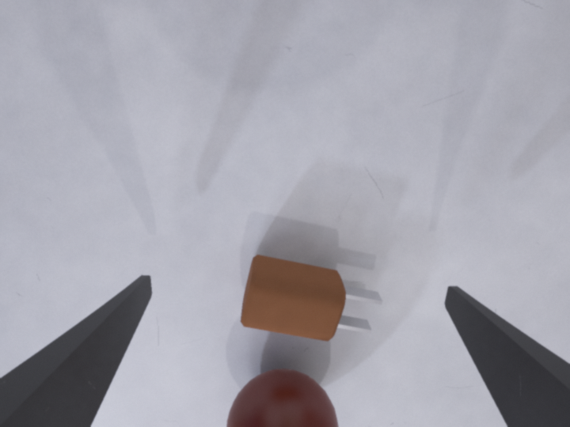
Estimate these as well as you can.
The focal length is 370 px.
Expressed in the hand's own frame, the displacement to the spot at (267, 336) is 12mm to the left, 34mm down and 19mm forward.
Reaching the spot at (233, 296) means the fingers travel 25mm to the left, 14mm down and 18mm forward.
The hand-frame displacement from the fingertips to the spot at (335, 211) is 13mm to the right, 21mm up and 19mm forward.
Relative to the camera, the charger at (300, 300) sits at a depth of 123mm.
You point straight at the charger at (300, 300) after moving 0mm to the right and 2mm down.
